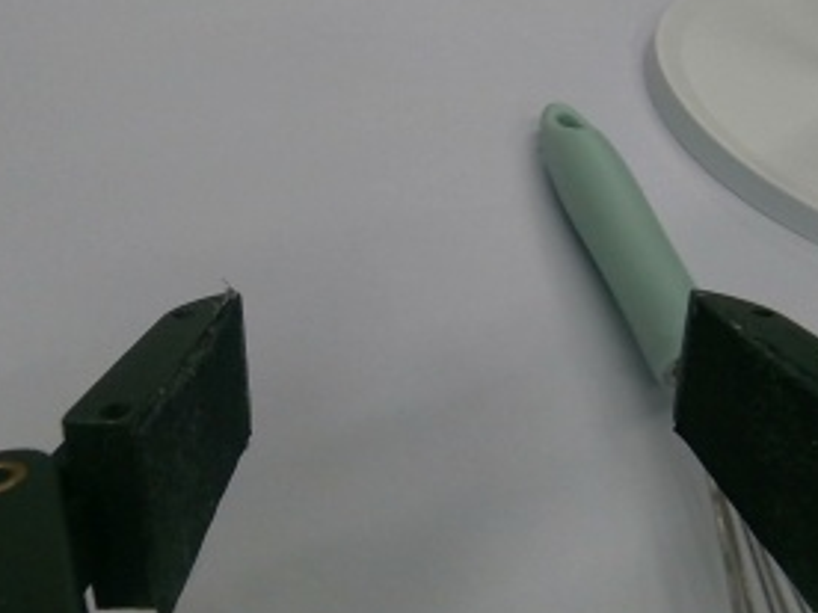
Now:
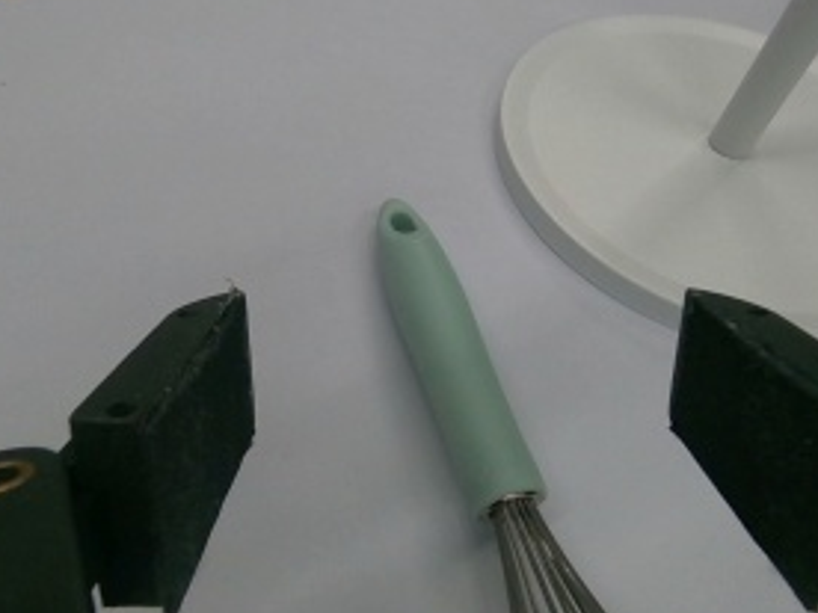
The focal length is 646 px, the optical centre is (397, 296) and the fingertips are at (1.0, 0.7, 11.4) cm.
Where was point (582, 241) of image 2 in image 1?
[741, 157]
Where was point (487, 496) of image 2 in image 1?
[671, 353]
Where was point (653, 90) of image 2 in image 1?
[807, 43]
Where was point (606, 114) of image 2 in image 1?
[760, 57]
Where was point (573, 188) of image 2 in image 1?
[730, 114]
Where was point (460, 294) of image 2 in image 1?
[633, 180]
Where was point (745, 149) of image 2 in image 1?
out of view
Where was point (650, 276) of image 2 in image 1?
[809, 195]
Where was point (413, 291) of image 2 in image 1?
[584, 174]
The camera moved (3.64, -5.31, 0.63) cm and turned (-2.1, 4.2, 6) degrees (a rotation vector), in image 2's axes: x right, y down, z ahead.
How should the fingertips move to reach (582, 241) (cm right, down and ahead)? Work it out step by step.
Same point in image 1: (741, 157)
Lens distortion: small
Without the rotation = (741, 157) rotated by (2.1, -4.2, -6) degrees = (668, 105)
Disparity in y = 105 - 241 = -136 px
Pixels from centre = 105 - 296 = -191 px
Depth = (focal length * move down - pixels from centre * move ahead) / disparity = (646 * (-5.31) - (-191) * 0.63) / (-136) = (-3430.26 - (-120.33)) / (-136) = -3309.93 / (-136) = 24.3 cm
Right of the camera = (x - centre x) * depth / focal length = (582 - 397) * 24.3 / 646 = 7.0 cm
Down from the camera = (y - centre y) * depth / focal length = (241 - 296) * 24.3 / 646 = -2.1 cm
From the fingertips = (right, down, depth) - fingertips = (7.0, -2.1, 24.3) - (1.0, 0.7, 11.4) = (6.0, -2.8, 12.9) cm
Between the fingers? no
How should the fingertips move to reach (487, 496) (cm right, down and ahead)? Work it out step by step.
Same point in image 1: (671, 353)
Lens distortion: small
Without the rotation = (671, 353) rotated by (2.1, -4.2, -6) degrees = (619, 302)
Disparity in y = 302 - 496 = -194 px
Pixels from centre = 302 - 296 = 6 px
Depth = (focal length * move down - pixels from centre * move ahead) / disparity = (646 * (-5.31) - 6 * 0.63) / (-194) = (-3430.26 - 3.78) / (-194) = -3434.04 / (-194) = 17.7 cm
Right of the camera = (x - centre x) * depth / focal length = (487 - 397) * 17.7 / 646 = 2.5 cm
Down from the camera = (y - centre y) * depth / focal length = (496 - 296) * 17.7 / 646 = 5.5 cm
From the fingertips = (right, down, depth) - fingertips = (2.5, 5.5, 17.7) - (1.0, 0.7, 11.4) = (1.5, 4.8, 6.3) cm
Between the fingers? no
